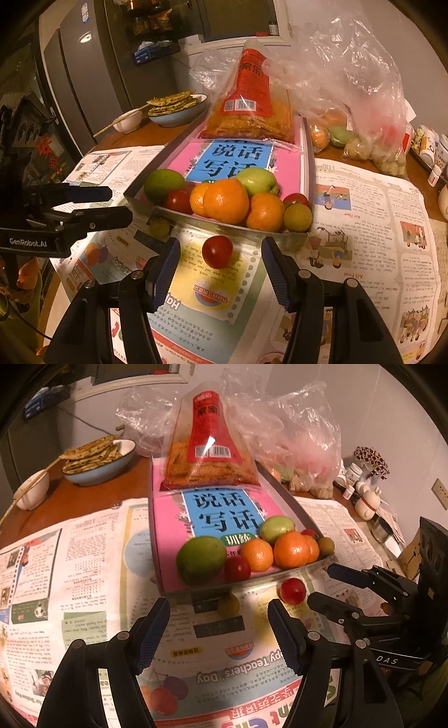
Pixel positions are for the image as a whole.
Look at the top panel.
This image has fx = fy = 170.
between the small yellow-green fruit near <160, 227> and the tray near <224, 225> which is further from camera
The farther one is the small yellow-green fruit.
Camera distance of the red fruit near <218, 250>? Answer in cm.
The red fruit near <218, 250> sits about 14.7 centimetres away.
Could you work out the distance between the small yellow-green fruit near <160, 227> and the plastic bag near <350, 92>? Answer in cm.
That's roughly 32.9 centimetres.
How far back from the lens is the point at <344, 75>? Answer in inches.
Estimated at 6.1 inches.
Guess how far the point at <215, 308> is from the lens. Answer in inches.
Looks like 5.2 inches.
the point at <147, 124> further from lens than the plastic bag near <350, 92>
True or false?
True
